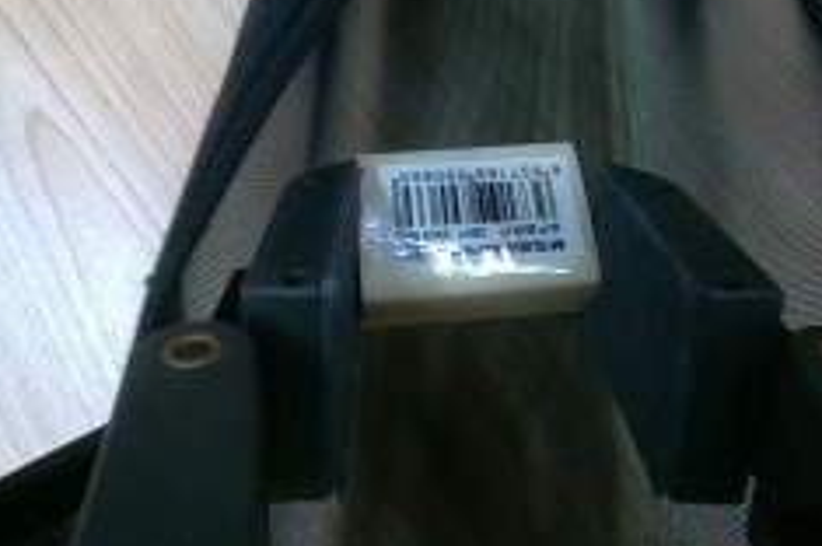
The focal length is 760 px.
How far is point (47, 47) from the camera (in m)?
0.18
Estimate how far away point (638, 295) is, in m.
0.08
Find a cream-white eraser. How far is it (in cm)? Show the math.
Location: (477, 222)
Edge pixels: (470, 148), (481, 316)
Span in pixels = sqrt((481 - 470)^2 + (316 - 148)^2) = 168 px
True span ≈ 2.0 cm
Depth = focal length * true span / span in pixels = 760 * 2.0 / 168 = 9.0 cm
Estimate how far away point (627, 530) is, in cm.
14.5
